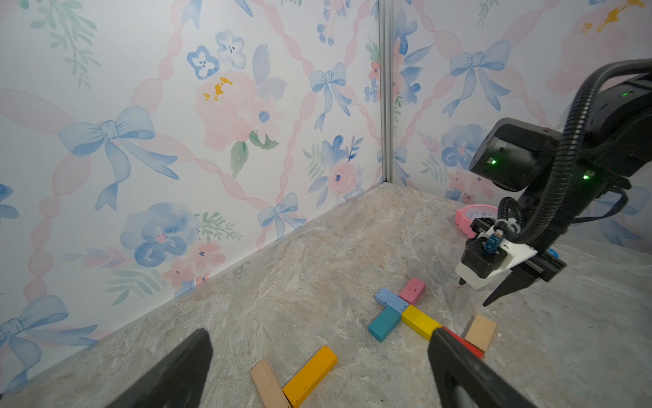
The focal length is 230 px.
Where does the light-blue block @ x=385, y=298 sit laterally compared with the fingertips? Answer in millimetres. 127 millimetres to the right
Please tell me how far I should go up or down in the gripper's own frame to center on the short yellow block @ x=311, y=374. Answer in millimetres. 287 millimetres down
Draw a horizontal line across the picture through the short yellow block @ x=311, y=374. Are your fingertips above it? yes
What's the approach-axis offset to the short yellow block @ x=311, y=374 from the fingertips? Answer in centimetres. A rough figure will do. 14 centimetres
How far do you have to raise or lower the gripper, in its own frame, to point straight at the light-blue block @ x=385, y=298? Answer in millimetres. 263 millimetres down
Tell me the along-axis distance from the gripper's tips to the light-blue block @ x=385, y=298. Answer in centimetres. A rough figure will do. 26 centimetres
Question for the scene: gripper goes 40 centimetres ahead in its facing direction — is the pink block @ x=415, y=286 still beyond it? no
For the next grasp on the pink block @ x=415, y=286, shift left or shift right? right
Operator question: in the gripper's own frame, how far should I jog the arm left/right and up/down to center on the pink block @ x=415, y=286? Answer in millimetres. 190 millimetres to the right and 253 millimetres down
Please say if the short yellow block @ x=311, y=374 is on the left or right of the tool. left
